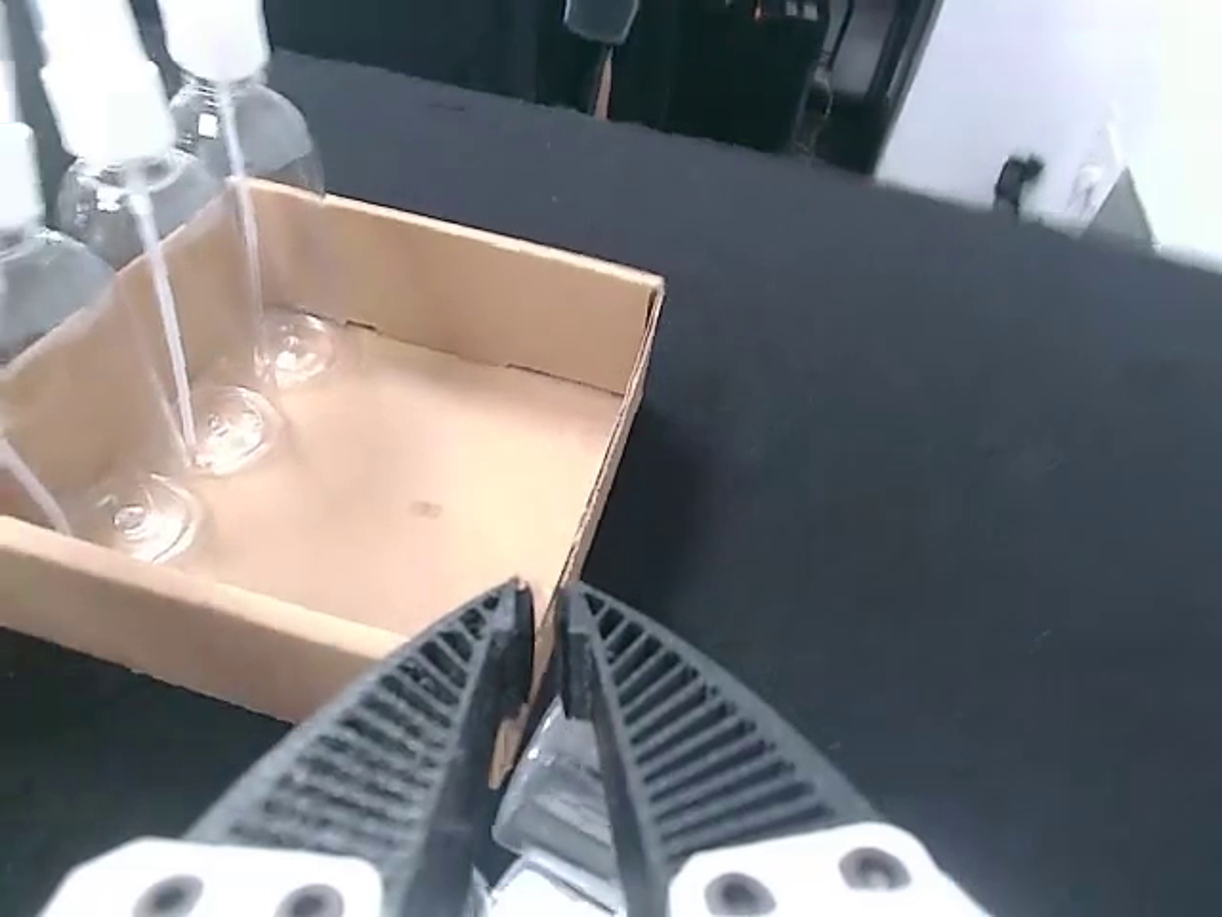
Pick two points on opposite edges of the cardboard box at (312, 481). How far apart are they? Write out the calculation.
Physical size ≈ 15.3 cm
Edges: (238, 704), (401, 215)
Size in pixels = √((401 − 238)² + (704 − 215)²) = 515 px
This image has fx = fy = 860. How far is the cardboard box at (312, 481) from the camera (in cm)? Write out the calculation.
Depth = focal length × physical size / size in pixels = 860 × 15.3 / 515 = 25.5 cm
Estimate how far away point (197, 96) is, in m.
0.224
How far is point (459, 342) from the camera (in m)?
0.308
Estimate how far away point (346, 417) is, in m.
0.288
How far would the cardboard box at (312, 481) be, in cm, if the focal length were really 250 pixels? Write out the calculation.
Depth = focal length × physical size / size in pixels = 250 × 15.3 / 515 = 7.4 cm
